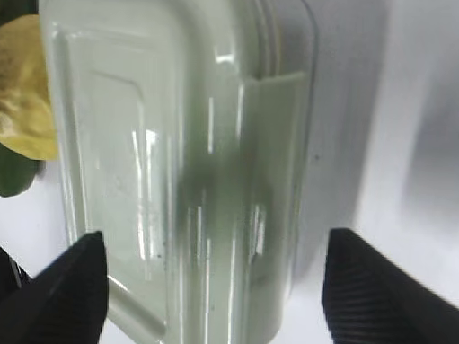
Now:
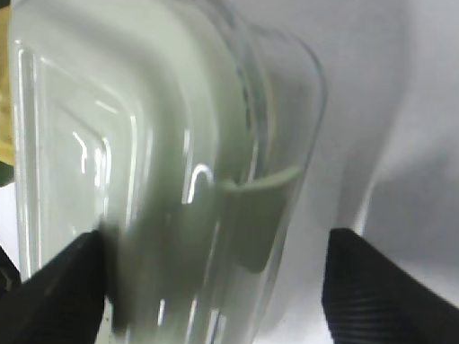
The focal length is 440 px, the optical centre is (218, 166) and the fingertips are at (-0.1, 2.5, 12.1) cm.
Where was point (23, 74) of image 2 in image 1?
[58, 56]
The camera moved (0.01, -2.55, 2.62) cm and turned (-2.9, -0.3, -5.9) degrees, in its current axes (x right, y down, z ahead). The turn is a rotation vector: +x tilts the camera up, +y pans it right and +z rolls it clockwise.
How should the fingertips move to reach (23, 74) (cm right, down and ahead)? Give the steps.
Same point in image 1: (58, 56)
Lens distortion: small
Without the rotation = (58, 56) rotated by (2.9, 0.3, 5.9) degrees = (72, 16)
Shift in y = 16 - 74 = -58 px
Pixels from centre = 16 - 166 = -150 px
Depth = (focal length · move down - pixels from centre · move ahead) / shift = (440 · (-2.55) - (-150) · 2.62) / (-58) = (-1122 - (-393)) / (-58) = -729 / (-58) = 12.6 cm
Right of the camera = (x - centre x) · depth / focal length = (23 - 218) · 12.6 / 440 = -5.6 cm
Down from the camera = (y - centre y) · depth / focal length = (74 - 166) · 12.6 / 440 = -2.6 cm
From the fingertips = (right, down, depth) - fingertips = (-5.6, -2.6, 12.6) - (-0.1, 2.5, 12.1) = (-5.5, -5.1, 0.5) cm
Between the fingers? no
